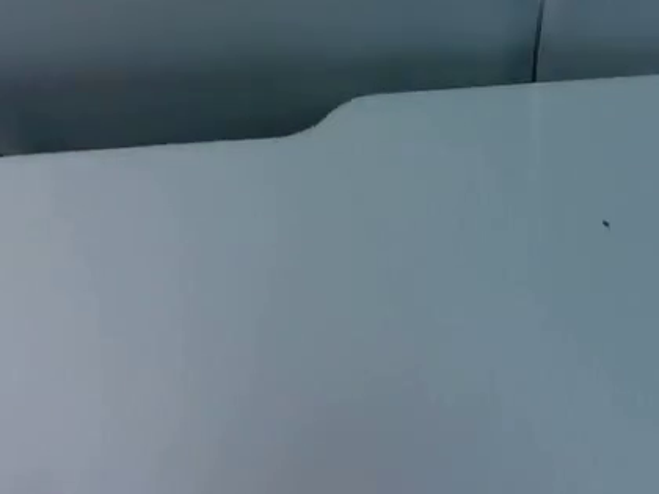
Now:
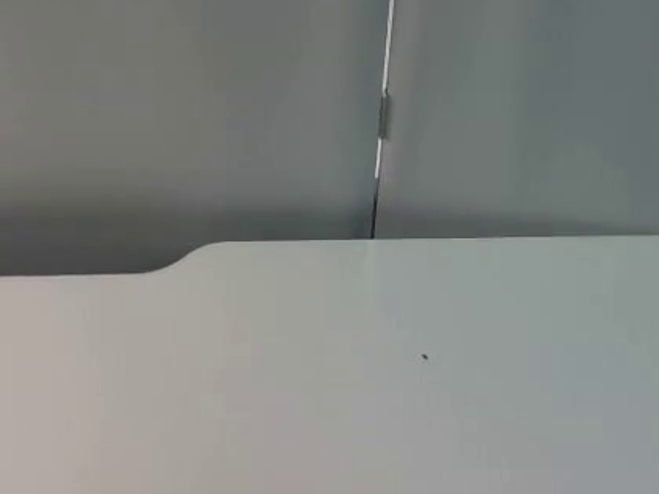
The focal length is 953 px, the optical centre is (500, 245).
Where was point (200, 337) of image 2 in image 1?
[351, 212]
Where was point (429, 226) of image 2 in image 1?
[598, 63]
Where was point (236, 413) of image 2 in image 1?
[397, 299]
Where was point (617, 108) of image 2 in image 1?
out of view
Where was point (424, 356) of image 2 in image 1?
[601, 228]
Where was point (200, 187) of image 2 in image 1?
[336, 33]
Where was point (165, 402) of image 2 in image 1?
[321, 288]
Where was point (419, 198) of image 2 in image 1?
[588, 32]
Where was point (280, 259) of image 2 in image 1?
[431, 114]
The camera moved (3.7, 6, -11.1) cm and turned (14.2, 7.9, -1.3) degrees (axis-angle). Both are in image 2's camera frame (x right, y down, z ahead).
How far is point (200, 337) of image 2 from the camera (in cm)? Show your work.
Match in image 1: (351, 212)
Lens distortion: small
Corrected for the turn = (351, 212) rotated by (-14.2, -7.9, 1.3) degrees = (205, 449)
Disparity in y = 449 − 337 = 112 px
Pixels from centre = 449 − 245 = 204 px
Depth = (focal length × move down − pixels from centre × move ahead) / disparity = (953 × 6 − 204 × (-11.1)) / 112 = (5718 − (-2264.4)) / 112 = 7982.4 / 112 = 71.3 cm
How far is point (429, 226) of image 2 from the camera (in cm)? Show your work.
Match in image 1: (598, 63)
Lens distortion: small
Corrected for the turn = (598, 63) rotated by (-14.2, -7.9, 1.3) degrees = (466, 303)
Disparity in y = 303 − 226 = 77 px
Pixels from centre = 303 − 245 = 58 px
Depth = (focal length × move down − pixels from centre × move ahead) / disparity = (953 × 6 − 58 × (-11.1)) / 77 = (5718 − (-643.8)) / 77 = 6361.8 / 77 = 82.6 cm
